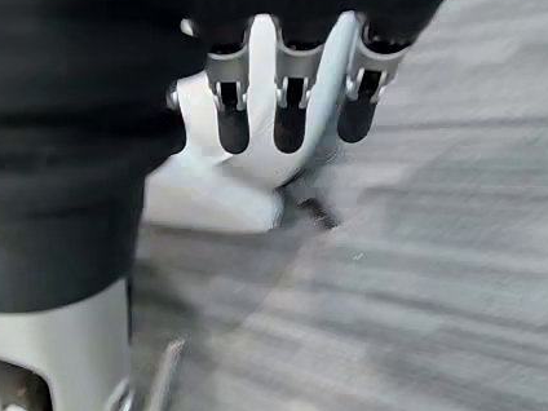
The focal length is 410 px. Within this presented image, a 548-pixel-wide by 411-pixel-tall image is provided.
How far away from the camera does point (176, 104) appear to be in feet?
0.199

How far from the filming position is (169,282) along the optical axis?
0.795m

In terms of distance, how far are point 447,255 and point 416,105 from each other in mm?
251

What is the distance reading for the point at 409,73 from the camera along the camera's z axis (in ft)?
2.419

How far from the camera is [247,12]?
56 millimetres

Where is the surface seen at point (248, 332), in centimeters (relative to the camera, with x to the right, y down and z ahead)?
(-4.4, 22.6, 70.7)

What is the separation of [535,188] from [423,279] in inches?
7.62

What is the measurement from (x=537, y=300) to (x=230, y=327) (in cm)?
45.3

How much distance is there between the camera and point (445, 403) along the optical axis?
1.920 feet

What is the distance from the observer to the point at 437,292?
62.9cm

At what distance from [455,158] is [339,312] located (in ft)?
0.971

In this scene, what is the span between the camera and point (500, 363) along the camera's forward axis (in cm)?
57.9

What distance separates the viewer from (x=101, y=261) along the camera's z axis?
0.065 metres

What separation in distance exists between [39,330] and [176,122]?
0.188ft

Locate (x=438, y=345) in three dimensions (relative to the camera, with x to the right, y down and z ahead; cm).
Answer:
(23.2, 20.1, 60.8)

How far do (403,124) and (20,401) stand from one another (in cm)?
70.5

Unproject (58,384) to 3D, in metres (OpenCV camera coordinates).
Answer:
(-0.054, 0.045, 0.093)

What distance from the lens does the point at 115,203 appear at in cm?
5.9
